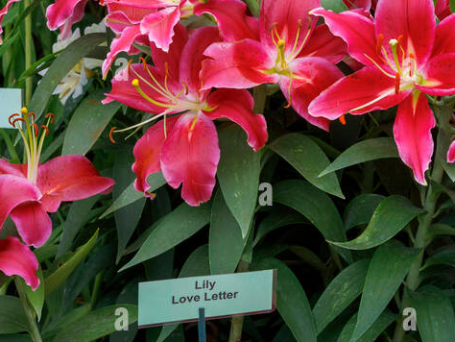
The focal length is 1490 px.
Could you tell me the width of the green leaf near (382, 282)? I need it in cm. Number only. -> 3
Can you estimate how long the green plant label near (204, 297) is? I need it in cm. Number only. -> 12
What's the camera depth reading for the green leaf near (382, 282)? I need it in cm. Number only. -> 134
